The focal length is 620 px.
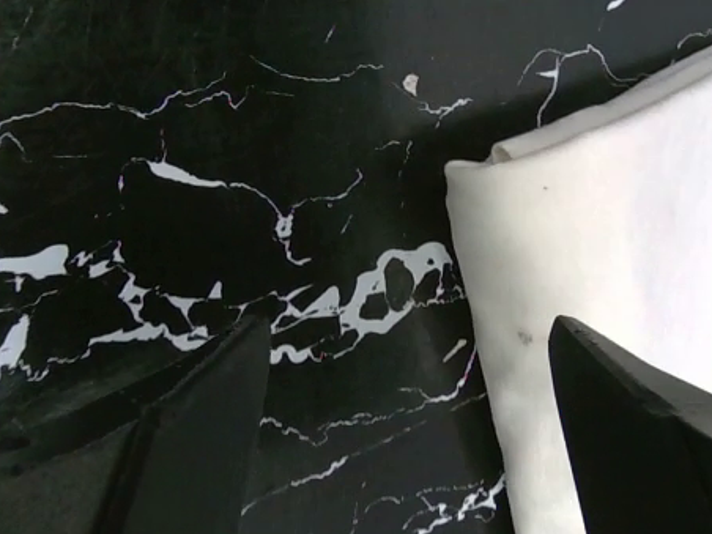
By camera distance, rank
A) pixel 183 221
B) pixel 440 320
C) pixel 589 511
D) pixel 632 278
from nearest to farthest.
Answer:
pixel 589 511 → pixel 183 221 → pixel 632 278 → pixel 440 320

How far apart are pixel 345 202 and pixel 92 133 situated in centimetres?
6.9

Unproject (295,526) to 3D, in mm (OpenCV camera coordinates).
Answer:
(-19, 82, 198)

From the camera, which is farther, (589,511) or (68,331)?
(68,331)

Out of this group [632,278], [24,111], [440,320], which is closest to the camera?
[24,111]

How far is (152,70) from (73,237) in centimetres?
4.4

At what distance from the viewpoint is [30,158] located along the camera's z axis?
5.69 inches

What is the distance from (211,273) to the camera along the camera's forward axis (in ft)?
0.56

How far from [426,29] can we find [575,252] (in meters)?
0.08

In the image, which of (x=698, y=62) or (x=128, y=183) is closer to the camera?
(x=128, y=183)

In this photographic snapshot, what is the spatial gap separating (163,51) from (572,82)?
0.14 metres

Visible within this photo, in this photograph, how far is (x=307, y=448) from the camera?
0.20 metres

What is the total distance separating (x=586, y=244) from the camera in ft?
0.57

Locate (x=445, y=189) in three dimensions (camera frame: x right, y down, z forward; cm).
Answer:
(2.9, -2.5, 19.9)

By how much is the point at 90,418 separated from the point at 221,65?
9.9 cm

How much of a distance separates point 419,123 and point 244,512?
5.07 inches

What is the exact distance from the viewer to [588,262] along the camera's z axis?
17.4cm

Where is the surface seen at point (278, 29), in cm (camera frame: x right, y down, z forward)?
(-2.0, -6.3, 16.4)

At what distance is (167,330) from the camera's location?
0.548ft

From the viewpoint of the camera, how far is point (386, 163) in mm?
187

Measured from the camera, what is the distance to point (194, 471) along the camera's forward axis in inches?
4.12

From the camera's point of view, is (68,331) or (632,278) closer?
(68,331)

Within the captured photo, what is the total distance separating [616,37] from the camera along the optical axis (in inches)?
8.70
